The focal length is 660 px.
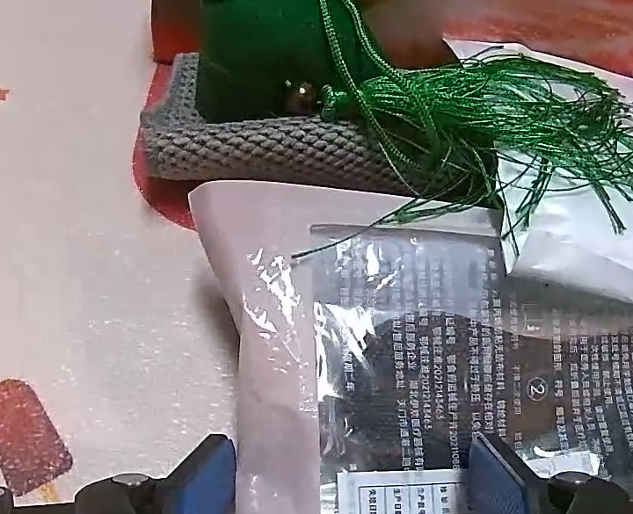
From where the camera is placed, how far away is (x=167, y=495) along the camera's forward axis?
96 mm

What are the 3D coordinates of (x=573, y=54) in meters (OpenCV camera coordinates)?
(0.112, -0.091, 0.265)

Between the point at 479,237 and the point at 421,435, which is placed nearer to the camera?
the point at 421,435

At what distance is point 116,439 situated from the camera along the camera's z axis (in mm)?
173

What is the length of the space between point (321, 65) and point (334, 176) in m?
0.037

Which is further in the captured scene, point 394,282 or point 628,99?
point 628,99

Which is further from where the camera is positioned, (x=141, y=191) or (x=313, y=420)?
(x=141, y=191)

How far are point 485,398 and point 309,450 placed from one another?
1.70 inches

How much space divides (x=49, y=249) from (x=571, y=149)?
0.176 meters

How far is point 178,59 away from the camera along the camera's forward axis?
0.250 m

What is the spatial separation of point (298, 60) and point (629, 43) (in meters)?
0.154

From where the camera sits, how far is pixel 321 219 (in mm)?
162

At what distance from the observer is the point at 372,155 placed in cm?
21.6

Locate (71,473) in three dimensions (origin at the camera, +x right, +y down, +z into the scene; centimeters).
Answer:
(-6.8, 5.8, 16.5)

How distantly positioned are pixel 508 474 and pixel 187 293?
0.422 feet

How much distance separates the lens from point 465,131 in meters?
0.204

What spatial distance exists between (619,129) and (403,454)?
0.154 meters

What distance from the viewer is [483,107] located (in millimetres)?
210

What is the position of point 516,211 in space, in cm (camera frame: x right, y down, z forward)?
(5.4, -1.3, 17.3)

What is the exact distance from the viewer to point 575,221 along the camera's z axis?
176mm

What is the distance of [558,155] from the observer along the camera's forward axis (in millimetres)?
199

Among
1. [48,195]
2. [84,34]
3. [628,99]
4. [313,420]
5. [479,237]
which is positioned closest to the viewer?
[313,420]

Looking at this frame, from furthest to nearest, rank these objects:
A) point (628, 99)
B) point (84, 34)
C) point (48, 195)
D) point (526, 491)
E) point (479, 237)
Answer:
point (84, 34), point (628, 99), point (48, 195), point (479, 237), point (526, 491)
